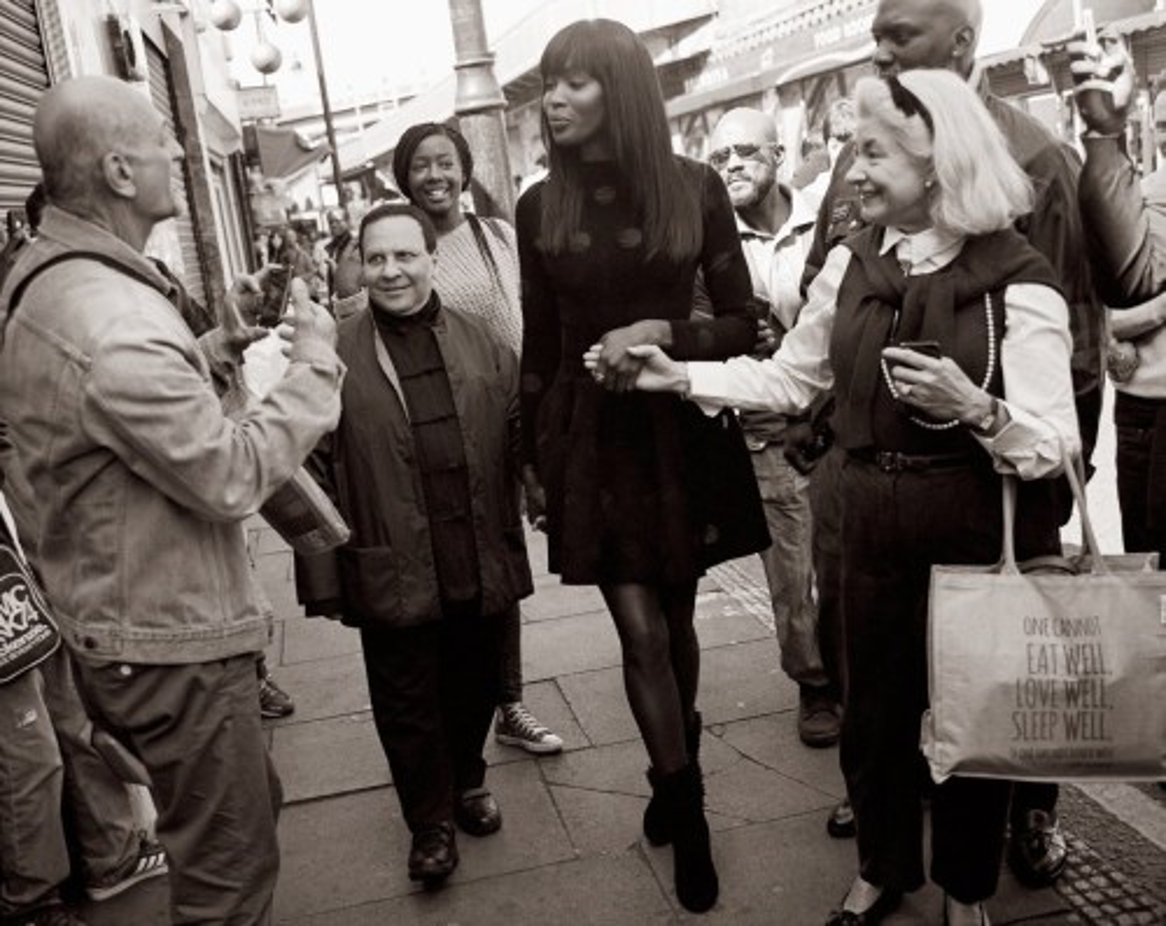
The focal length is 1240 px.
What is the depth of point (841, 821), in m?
3.426
